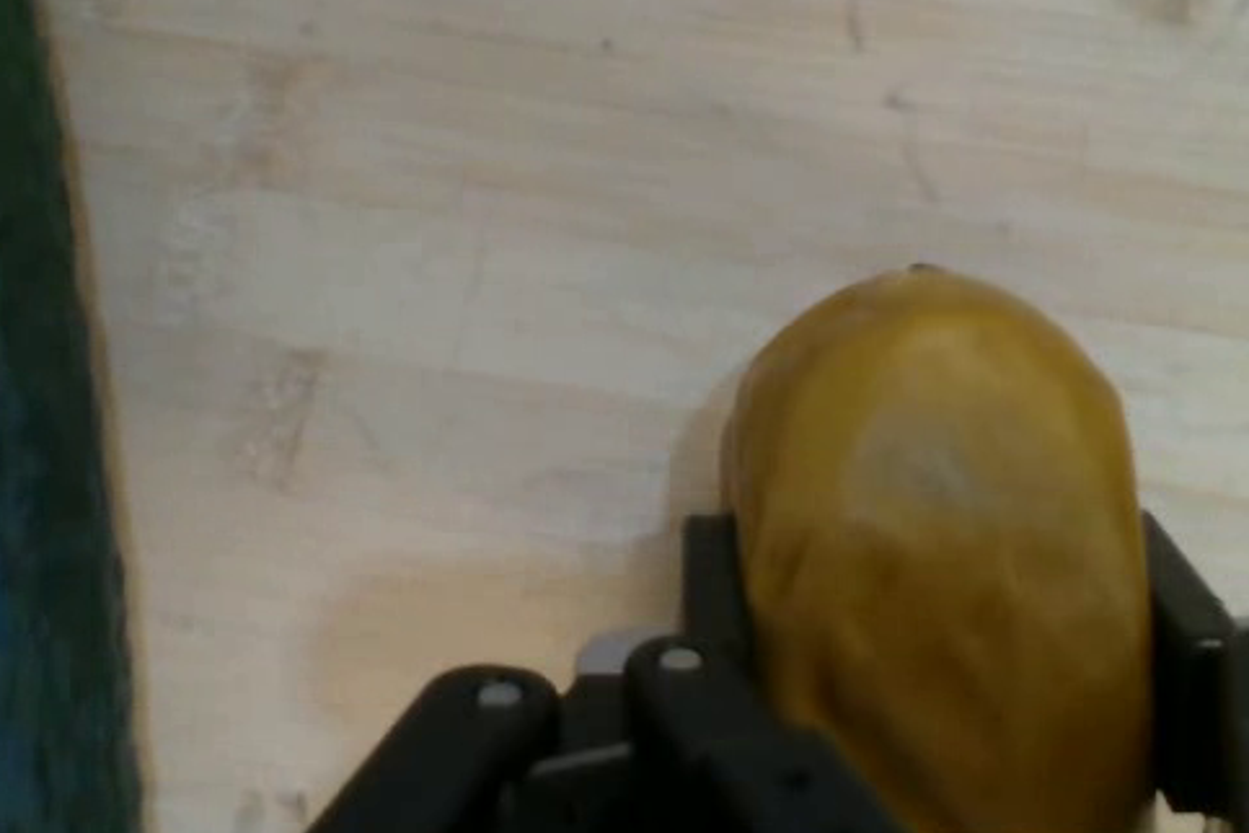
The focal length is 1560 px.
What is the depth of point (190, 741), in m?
0.237
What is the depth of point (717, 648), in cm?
13.8
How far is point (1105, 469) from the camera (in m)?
0.156
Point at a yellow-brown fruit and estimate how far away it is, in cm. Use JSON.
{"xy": [942, 547], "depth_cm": 14.9}
